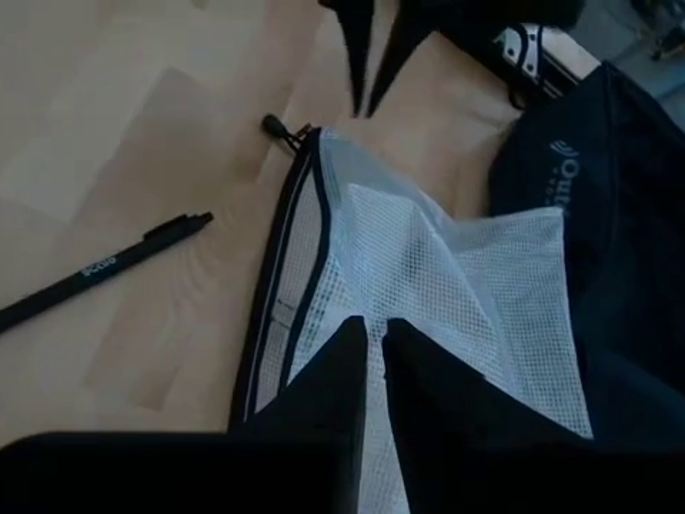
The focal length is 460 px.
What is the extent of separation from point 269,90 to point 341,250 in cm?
15.6

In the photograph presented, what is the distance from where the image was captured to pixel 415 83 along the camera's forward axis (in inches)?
17.72

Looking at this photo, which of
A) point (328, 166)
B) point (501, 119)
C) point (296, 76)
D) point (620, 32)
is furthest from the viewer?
point (620, 32)

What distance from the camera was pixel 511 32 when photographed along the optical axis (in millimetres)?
526

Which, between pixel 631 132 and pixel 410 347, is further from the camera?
pixel 631 132

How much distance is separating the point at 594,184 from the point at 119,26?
15.03 inches

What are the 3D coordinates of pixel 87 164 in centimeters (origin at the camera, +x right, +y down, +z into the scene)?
(-15.1, -5.4, 26.9)

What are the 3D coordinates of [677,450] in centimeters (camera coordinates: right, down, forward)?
(2.5, 1.5, 3.5)

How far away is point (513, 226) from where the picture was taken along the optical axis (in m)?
0.376

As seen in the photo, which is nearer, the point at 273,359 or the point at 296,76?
the point at 273,359

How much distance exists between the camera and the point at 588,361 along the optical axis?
335mm

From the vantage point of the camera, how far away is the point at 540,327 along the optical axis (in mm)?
347

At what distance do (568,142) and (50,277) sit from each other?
0.409m

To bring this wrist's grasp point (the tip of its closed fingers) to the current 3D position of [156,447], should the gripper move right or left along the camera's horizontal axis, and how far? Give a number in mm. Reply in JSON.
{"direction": "left", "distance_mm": 22}

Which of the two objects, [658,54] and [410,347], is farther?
[658,54]

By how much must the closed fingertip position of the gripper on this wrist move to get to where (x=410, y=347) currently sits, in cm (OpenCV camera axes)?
(0.5, -0.2, -2.2)

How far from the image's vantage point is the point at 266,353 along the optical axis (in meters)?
0.282

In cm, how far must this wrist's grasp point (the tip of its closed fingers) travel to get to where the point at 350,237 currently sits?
18.0

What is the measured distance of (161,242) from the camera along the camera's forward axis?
27.4cm

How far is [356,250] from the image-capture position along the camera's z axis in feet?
0.948

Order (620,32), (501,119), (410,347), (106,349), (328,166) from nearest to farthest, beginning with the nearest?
(410,347)
(106,349)
(328,166)
(501,119)
(620,32)

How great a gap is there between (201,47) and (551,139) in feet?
1.009

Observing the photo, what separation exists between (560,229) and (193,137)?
0.286m

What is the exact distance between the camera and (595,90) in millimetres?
429

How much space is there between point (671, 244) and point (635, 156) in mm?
115

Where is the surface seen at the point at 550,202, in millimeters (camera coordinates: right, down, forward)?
(177, -47, 400)

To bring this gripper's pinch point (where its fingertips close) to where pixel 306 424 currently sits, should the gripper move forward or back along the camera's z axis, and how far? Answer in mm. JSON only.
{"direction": "back", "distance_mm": 50}
